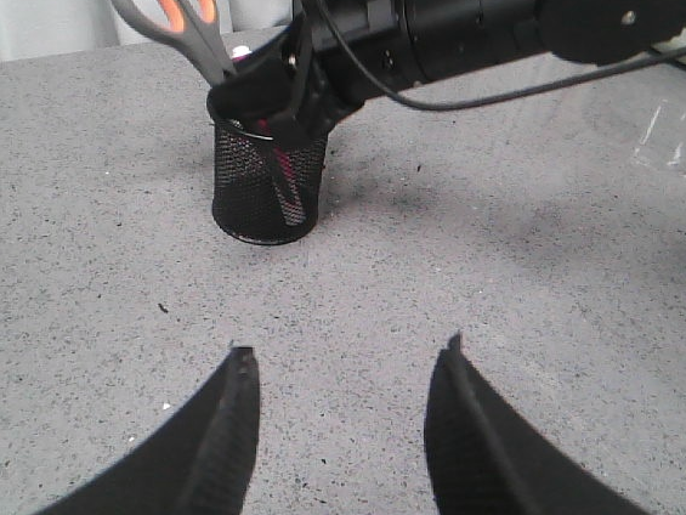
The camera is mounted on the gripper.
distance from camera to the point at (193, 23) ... 34 centimeters.
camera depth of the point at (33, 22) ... 54 centimeters.
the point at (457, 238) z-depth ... 48 centimeters.
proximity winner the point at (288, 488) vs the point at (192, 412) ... The point at (192, 412).
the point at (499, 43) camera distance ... 29 centimeters.
